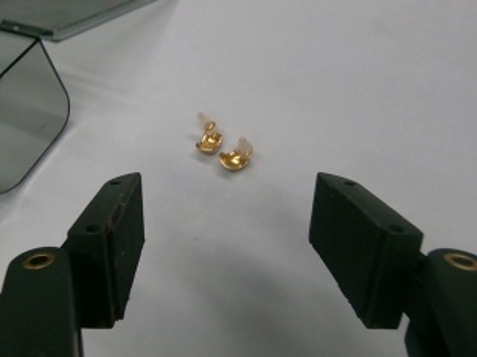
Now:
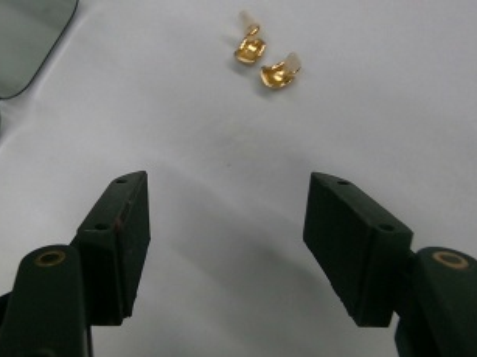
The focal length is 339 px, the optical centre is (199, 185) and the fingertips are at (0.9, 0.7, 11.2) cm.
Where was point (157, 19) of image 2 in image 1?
[132, 126]
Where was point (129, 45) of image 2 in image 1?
[108, 148]
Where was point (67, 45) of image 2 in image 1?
[56, 151]
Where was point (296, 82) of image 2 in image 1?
[251, 163]
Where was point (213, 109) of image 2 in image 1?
[180, 191]
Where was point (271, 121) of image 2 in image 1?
[233, 198]
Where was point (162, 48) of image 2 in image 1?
[135, 147]
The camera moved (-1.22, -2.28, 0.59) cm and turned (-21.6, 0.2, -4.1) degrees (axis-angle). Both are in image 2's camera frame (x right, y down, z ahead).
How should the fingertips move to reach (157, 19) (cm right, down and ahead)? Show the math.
Same point in image 1: (132, 126)
Lens distortion: small
Corrected for the turn = (132, 126) rotated by (21.6, -0.2, 4.1) degrees = (130, -28)
Shift in y = -28 − 19 = -47 px
Pixels from centre = -28 − 185 = -213 px
Depth = (focal length × move down − pixels from centre × move ahead) / shift = (339 × (-2.28) − (-213) × 0.59) / (-47) = (-772.92 − (-125.67)) / (-47) = -647.25 / (-47) = 13.8 cm
Right of the camera = (x − centre x) × depth / focal length = (157 − 199) × 13.8 / 339 = -1.7 cm
Down from the camera = (y − centre y) × depth / focal length = (19 − 185) × 13.8 / 339 = -6.8 cm
Offset = (right, down, depth) − fingertips = (-1.7, -6.8, 13.8) − (0.9, 0.7, 11.2) = (-2.6, -7.5, 2.6) cm
Would closing now pinch that exact spot? no
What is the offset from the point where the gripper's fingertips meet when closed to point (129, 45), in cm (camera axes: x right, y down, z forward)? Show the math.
Same point in image 1: (108, 148)
Lens distortion: small
Corrected for the turn = (108, 148) rotated by (21.6, -0.2, 4.1) degrees = (103, -2)
Shift in y = -2 − 45 = -47 px
Pixels from centre = -2 − 185 = -187 px
Depth = (focal length × move down − pixels from centre × move ahead) / shift = (339 × (-2.28) − (-187) × 0.59) / (-47) = (-772.92 − (-110.33)) / (-47) = -662.59 / (-47) = 14.1 cm
Right of the camera = (x − centre x) × depth / focal length = (129 − 199) × 14.1 / 339 = -2.9 cm
Down from the camera = (y − centre y) × depth / focal length = (45 − 185) × 14.1 / 339 = -5.8 cm
Offset = (right, down, depth) − fingertips = (-2.9, -5.8, 14.1) − (0.9, 0.7, 11.2) = (-3.8, -6.5, 2.9) cm
Would closing now pinch that exact spot? no
